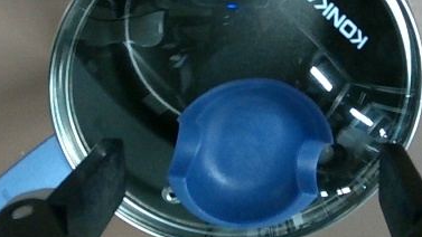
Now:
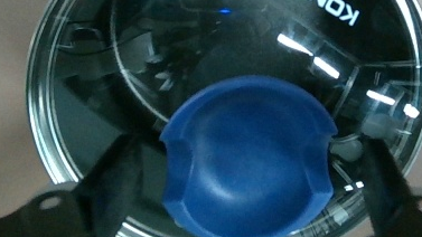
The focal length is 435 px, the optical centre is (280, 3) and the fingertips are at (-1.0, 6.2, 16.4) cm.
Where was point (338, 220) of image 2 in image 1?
[297, 224]
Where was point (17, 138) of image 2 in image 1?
[22, 86]
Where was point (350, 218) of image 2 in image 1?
[311, 224]
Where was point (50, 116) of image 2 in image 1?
[67, 78]
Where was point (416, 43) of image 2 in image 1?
[411, 74]
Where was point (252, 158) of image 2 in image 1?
[251, 152]
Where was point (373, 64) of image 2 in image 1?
[361, 84]
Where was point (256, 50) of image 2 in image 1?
[261, 52]
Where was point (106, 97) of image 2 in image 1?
[107, 64]
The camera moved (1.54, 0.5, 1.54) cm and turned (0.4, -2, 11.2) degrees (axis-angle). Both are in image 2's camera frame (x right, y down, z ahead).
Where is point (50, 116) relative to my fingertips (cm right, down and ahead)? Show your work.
Match in image 1: (67, 78)
Lens distortion: small
Without the rotation = (67, 78) rotated by (-0.4, 2, -11.2) degrees = (104, 118)
Disparity in x = 104 − 50 = 54 px
Pixels from centre = 104 − 280 = -176 px
Depth = (focal length × move right − pixels from centre × move ahead) / disparity = (435 × 1.54 − (-176) × 1.54) / 54 = (669.9 − (-271.04)) / 54 = 940.94 / 54 = 17.4 cm
Right of the camera = (x − centre x) × depth / focal length = (50 − 280) × 17.4 / 435 = -9.2 cm
Down from the camera = (y − centre y) × depth / focal length = (116 − 3) × 17.4 / 435 = 4.5 cm
From the fingertips = (right, down, depth) − fingertips = (-9.2, 4.5, 17.4) − (-1.0, 6.2, 16.4) = (-8.2, -1.7, 1.0) cm
Between the fingers? no
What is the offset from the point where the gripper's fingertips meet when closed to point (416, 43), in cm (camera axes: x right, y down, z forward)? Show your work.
Match in image 1: (411, 74)
Lens distortion: small
Without the rotation = (411, 74) rotated by (-0.4, 2, -11.2) degrees = (440, 49)
Disparity in x = 440 − 416 = 24 px
Pixels from centre = 440 − 280 = 160 px
Depth = (focal length × move right − pixels from centre × move ahead) / disparity = (435 × 1.54 − 160 × 1.54) / 24 = (669.9 − 246.4) / 24 = 423.5 / 24 = 17.6 cm
Right of the camera = (x − centre x) × depth / focal length = (416 − 280) × 17.6 / 435 = 5.5 cm
Down from the camera = (y − centre y) × depth / focal length = (43 − 3) × 17.6 / 435 = 1.6 cm
From the fingertips = (right, down, depth) − fingertips = (5.5, 1.6, 17.6) − (-1.0, 6.2, 16.4) = (6.5, -4.6, 1.2) cm
Between the fingers? no
